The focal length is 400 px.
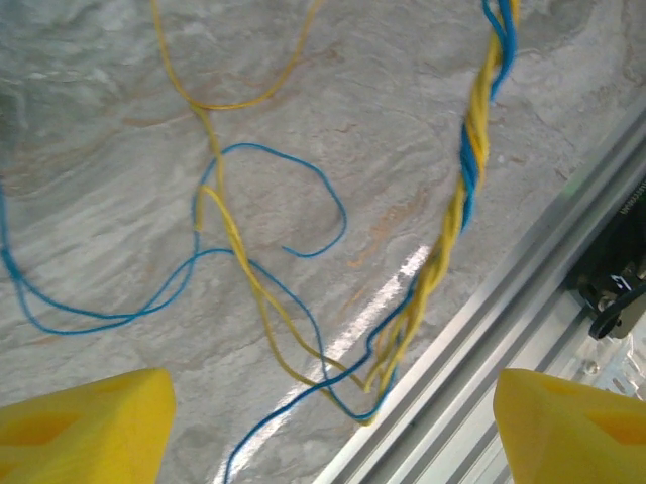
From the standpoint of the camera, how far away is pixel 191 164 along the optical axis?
9.30 inches

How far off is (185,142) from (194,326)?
110 millimetres

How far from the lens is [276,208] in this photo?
24.9cm

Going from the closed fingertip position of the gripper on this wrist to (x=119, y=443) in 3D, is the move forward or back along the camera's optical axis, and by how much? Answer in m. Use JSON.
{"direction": "back", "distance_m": 0.020}

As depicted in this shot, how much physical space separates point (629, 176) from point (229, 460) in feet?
1.23

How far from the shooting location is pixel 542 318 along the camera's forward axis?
1.000 ft

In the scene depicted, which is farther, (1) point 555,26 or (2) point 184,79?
(1) point 555,26

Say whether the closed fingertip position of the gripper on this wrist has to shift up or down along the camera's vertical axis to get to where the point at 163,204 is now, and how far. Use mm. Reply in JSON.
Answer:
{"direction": "up", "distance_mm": 58}

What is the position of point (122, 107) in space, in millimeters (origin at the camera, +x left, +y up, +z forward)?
(118, 78, 226)

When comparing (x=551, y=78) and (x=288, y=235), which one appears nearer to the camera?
(x=288, y=235)

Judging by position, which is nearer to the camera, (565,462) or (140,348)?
(565,462)

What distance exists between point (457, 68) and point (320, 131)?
11.4 cm

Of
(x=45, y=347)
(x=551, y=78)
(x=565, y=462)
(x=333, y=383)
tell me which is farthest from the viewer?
(x=551, y=78)

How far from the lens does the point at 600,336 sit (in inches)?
11.98

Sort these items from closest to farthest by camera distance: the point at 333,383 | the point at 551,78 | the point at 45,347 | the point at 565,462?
1. the point at 565,462
2. the point at 45,347
3. the point at 333,383
4. the point at 551,78

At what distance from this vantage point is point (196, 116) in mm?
237

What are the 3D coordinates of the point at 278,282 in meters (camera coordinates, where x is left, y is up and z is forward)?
(0.031, -0.025, 0.250)

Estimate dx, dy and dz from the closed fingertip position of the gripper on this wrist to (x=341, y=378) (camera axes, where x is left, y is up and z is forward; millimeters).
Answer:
(-8, -55, 169)

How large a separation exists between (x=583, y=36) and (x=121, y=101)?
0.34 meters

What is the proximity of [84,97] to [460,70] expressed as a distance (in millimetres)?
244

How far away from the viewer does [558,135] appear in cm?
30.5

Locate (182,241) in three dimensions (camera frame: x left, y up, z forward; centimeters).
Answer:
(8.7, 0.1, 23.5)

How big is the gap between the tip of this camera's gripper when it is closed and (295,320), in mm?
162

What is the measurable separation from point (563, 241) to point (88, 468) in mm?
335

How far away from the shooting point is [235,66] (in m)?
0.24

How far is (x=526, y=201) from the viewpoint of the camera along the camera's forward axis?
11.72 inches

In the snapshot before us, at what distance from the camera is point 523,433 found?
0.267 feet
